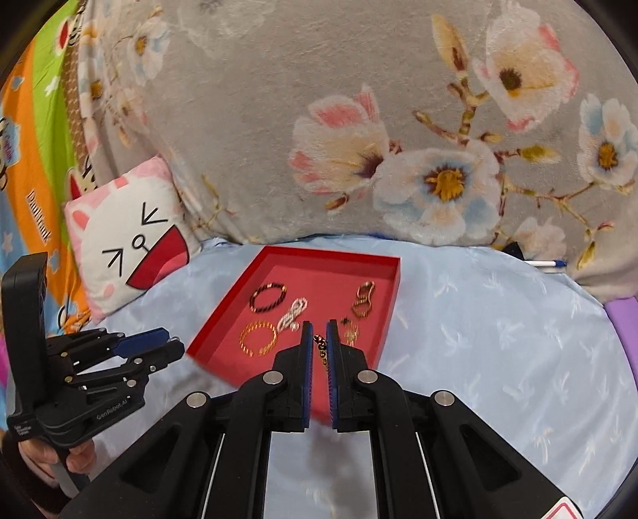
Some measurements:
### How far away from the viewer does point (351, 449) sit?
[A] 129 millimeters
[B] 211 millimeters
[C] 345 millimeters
[B]

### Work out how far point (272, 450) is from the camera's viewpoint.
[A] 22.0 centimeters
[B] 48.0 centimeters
[A]

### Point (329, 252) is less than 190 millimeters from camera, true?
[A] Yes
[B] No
[B]

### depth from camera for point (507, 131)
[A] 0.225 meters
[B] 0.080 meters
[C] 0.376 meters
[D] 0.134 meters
[A]

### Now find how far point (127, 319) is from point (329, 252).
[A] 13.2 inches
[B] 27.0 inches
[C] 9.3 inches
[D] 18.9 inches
[D]

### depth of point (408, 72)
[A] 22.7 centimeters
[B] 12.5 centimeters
[A]

